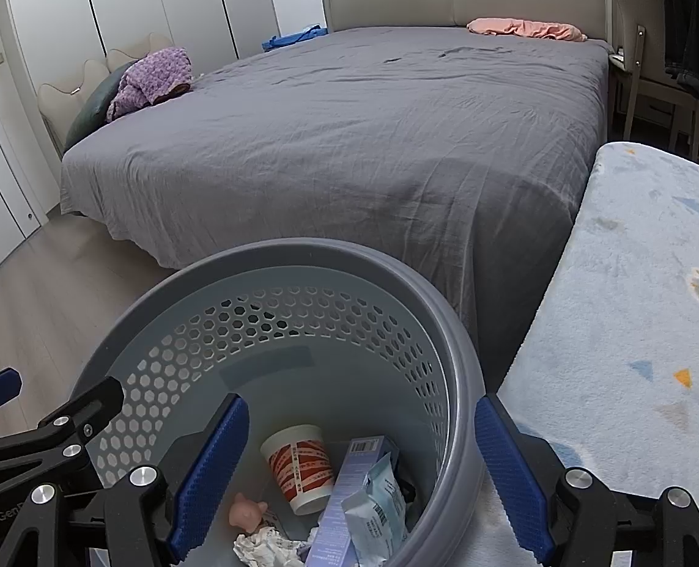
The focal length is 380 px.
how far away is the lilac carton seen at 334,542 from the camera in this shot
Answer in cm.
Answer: Measured from the camera, the lilac carton seen at 334,542 is 27.3 cm away.
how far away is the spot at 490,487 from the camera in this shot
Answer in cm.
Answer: Measured from the camera, the spot at 490,487 is 13.8 cm away.
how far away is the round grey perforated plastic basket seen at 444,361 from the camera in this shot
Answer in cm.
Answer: Measured from the camera, the round grey perforated plastic basket seen at 444,361 is 17.2 cm away.
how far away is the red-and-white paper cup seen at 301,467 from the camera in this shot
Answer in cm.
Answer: Measured from the camera, the red-and-white paper cup seen at 301,467 is 33.9 cm away.
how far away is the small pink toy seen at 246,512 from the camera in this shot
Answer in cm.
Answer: Measured from the camera, the small pink toy seen at 246,512 is 30.4 cm away.
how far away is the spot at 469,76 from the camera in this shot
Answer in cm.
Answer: Measured from the camera, the spot at 469,76 is 52.6 cm away.
